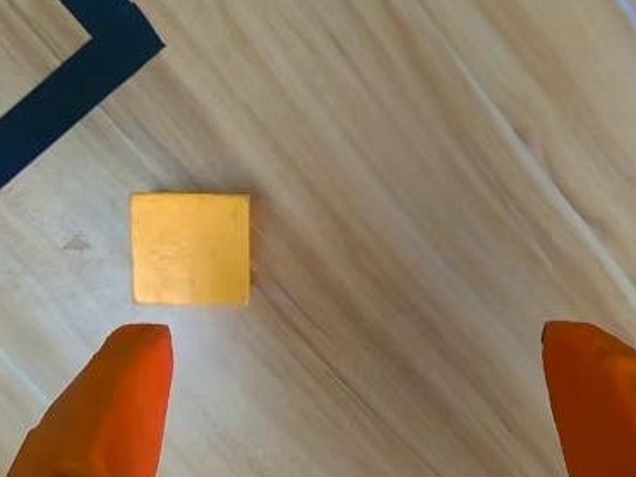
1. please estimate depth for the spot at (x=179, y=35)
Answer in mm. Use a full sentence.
The spot at (x=179, y=35) lies at roughly 269 mm from the camera.
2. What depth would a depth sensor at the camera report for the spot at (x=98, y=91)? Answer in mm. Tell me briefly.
The spot at (x=98, y=91) is at a depth of 267 mm.
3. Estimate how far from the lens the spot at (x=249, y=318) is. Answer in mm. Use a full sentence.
The camera is separated from the spot at (x=249, y=318) by 276 mm.
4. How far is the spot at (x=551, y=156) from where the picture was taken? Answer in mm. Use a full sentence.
The distance between the lens and the spot at (x=551, y=156) is 282 mm.
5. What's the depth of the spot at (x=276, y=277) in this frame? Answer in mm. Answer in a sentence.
The distance from the camera to the spot at (x=276, y=277) comes out to 276 mm.
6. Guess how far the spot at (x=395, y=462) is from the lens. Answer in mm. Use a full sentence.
In this image, the depth of the spot at (x=395, y=462) is roughly 284 mm.
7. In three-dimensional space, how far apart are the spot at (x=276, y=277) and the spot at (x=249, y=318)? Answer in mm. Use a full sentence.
A straight line from the spot at (x=276, y=277) to the spot at (x=249, y=318) would be 20 mm long.
